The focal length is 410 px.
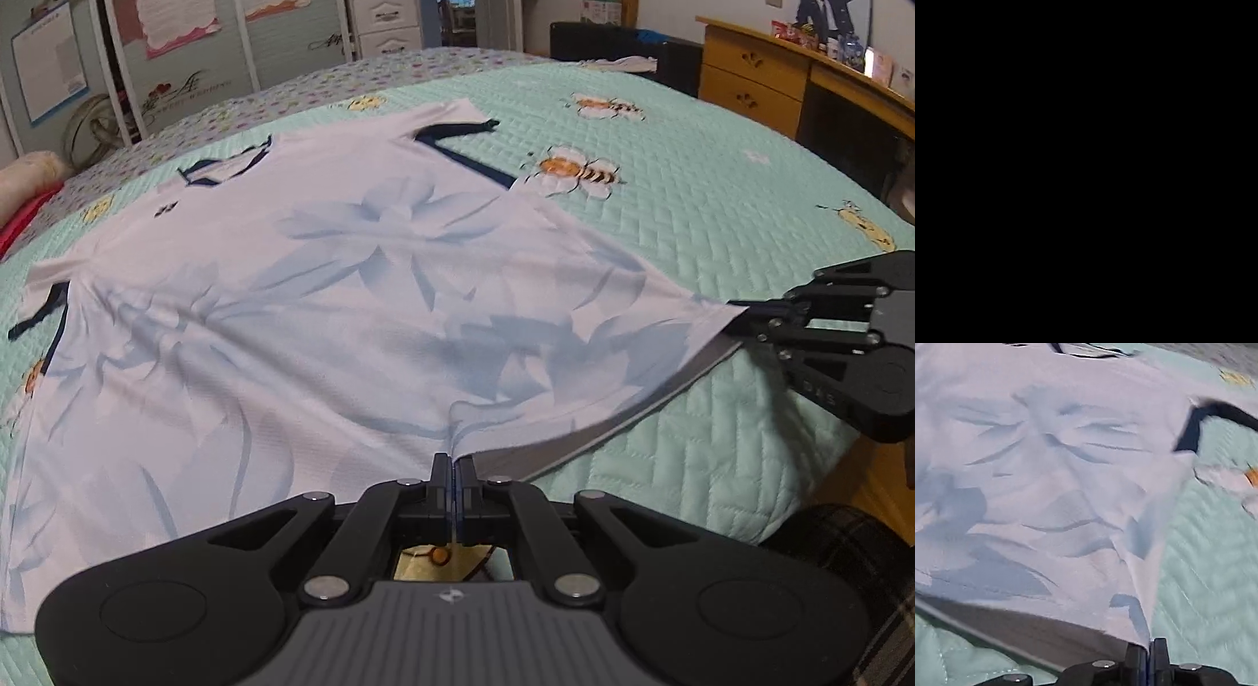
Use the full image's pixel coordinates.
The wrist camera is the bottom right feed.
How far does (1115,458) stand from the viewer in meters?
0.32

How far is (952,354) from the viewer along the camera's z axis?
0.54 m

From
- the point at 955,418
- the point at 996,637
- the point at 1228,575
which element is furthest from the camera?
the point at 955,418

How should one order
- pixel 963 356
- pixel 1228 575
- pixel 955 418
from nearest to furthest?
pixel 1228 575
pixel 955 418
pixel 963 356

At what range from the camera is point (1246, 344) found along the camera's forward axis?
2.22 m

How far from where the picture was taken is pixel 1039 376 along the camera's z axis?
0.50 metres

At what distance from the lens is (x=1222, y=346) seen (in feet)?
4.15

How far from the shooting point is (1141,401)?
469mm

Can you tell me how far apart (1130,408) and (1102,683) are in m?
0.38

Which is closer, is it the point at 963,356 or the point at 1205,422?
the point at 1205,422

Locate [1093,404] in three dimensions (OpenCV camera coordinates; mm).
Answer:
(5, -117, 428)

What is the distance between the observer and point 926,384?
0.41 m

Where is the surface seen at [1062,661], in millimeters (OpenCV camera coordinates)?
(-10, 55, 147)

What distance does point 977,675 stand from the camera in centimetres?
14.1

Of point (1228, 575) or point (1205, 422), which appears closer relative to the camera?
point (1228, 575)

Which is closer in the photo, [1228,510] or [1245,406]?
[1228,510]

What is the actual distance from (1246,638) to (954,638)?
0.13 meters

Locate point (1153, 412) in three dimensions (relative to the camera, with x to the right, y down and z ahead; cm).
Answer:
(7.1, -11.3, 44.0)

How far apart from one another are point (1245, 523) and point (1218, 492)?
0.04 metres

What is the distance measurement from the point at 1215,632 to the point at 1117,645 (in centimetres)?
5.9

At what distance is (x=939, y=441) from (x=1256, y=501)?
25.0 cm

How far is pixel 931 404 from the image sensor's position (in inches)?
14.05
